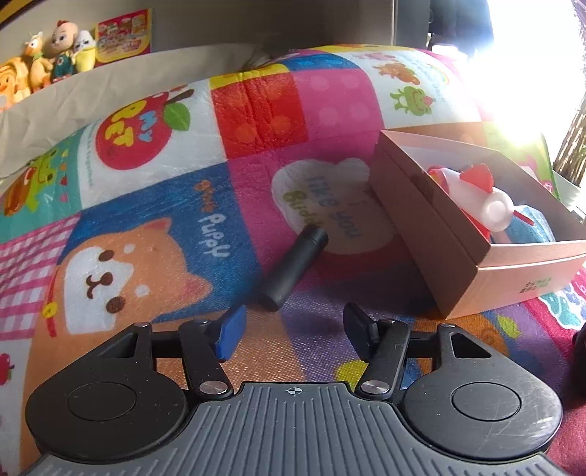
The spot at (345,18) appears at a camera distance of 583 mm.
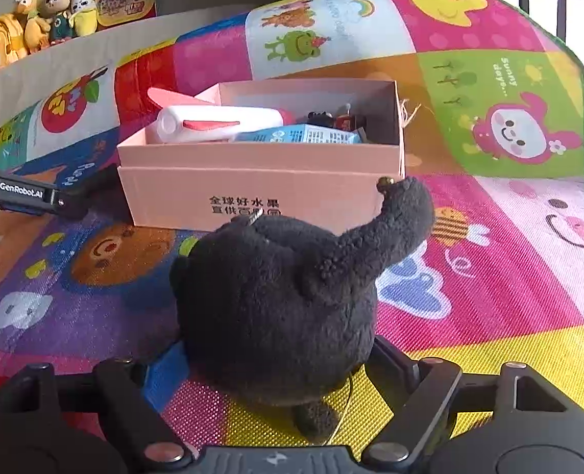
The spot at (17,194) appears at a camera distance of 215 mm.
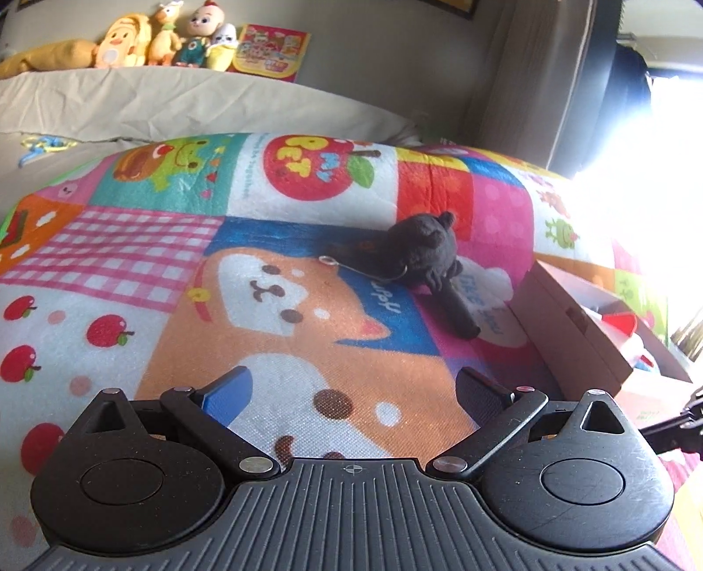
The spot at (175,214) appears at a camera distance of 331 mm.
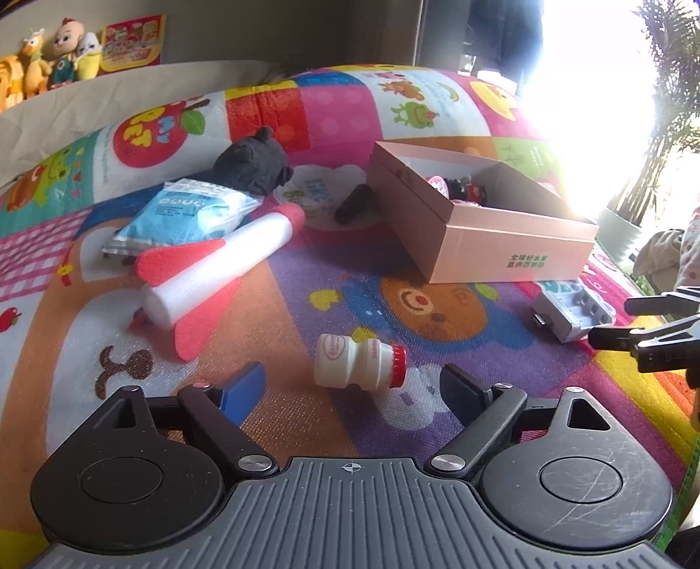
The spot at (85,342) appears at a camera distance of 152 mm.
